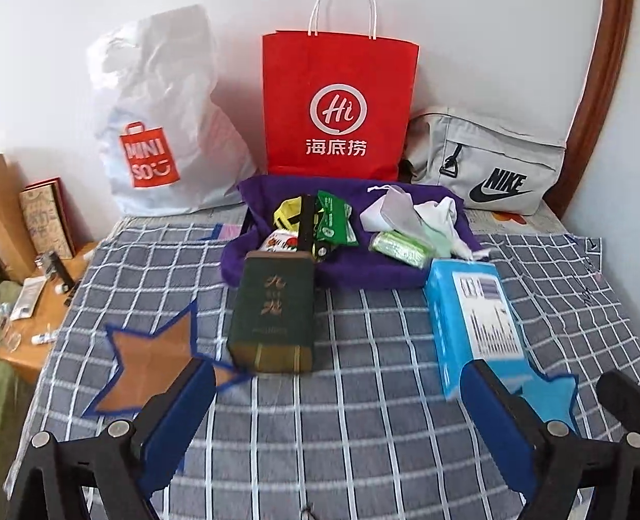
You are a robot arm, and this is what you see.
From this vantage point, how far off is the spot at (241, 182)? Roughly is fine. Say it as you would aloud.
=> Nineteen inches.
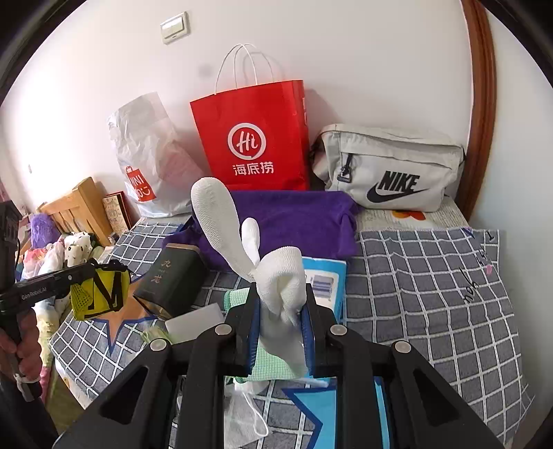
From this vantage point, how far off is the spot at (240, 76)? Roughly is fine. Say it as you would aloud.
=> Sixteen inches.
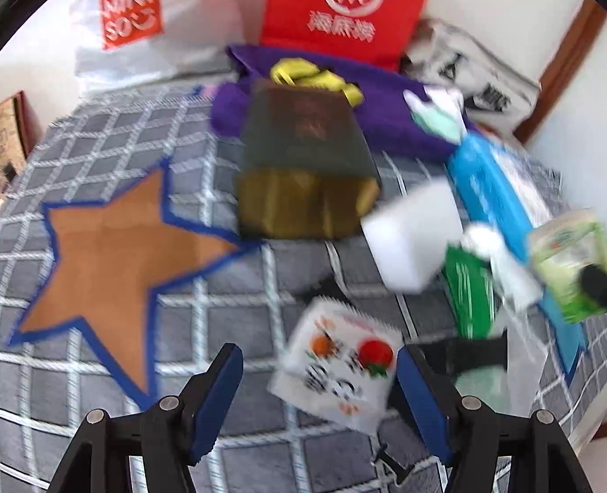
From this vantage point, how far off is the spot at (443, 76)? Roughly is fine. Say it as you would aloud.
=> Fifteen inches.
